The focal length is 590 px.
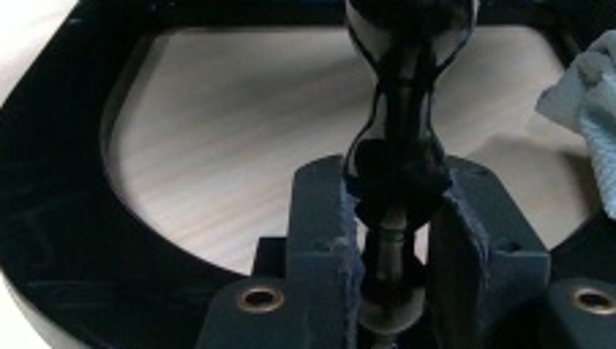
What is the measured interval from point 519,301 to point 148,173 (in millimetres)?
166

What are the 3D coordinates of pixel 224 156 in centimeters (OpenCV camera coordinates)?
(-3.0, -0.7, 22.0)

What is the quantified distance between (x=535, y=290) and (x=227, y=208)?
13.9 centimetres

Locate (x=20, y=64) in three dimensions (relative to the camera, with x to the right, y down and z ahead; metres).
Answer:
(-0.131, -0.051, 0.276)

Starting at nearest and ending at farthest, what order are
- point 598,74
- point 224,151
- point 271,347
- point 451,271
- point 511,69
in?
point 271,347
point 451,271
point 598,74
point 224,151
point 511,69

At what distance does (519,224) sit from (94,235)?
13.2 centimetres

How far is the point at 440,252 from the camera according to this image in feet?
0.30

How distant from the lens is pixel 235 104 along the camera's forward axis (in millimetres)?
245

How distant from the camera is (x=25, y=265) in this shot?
0.548ft

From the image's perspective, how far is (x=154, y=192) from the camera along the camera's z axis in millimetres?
208

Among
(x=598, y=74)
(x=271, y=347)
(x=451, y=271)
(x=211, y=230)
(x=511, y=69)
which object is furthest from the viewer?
(x=511, y=69)

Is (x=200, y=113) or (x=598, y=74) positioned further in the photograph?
(x=200, y=113)

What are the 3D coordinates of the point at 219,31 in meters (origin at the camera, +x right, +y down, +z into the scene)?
(-0.043, -0.070, 0.292)

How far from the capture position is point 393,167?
0.09 meters

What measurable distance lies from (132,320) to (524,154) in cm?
14.8

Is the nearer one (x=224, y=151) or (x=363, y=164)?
(x=363, y=164)

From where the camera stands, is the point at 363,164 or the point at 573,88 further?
the point at 573,88

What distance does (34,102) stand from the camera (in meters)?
0.22

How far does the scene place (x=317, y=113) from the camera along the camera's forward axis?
0.24 m

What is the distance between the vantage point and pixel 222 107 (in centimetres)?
24.4

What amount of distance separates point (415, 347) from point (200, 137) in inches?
5.24

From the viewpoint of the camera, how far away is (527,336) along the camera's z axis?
0.245 ft
